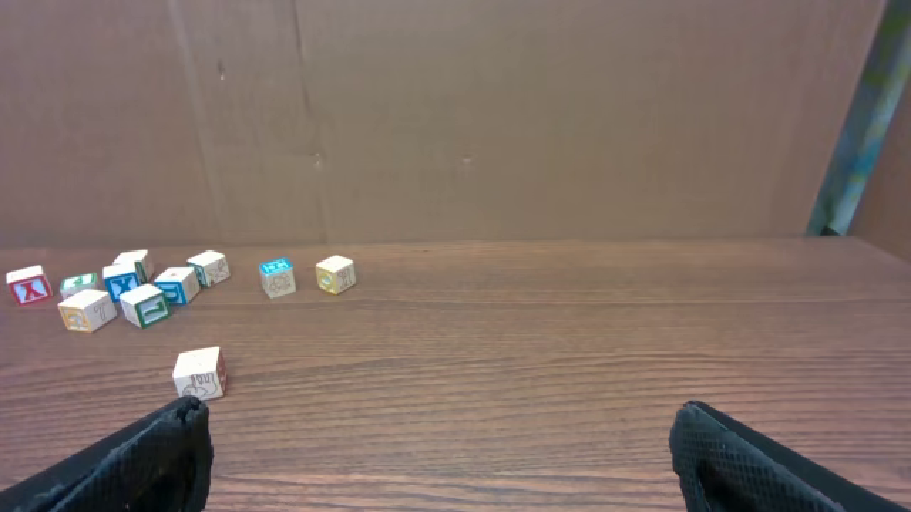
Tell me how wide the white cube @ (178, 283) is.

3.8 cm.

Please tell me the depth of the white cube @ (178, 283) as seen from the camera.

48.4 cm.

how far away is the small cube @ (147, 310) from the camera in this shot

45.4 cm.

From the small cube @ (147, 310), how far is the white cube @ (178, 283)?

4.1 cm.

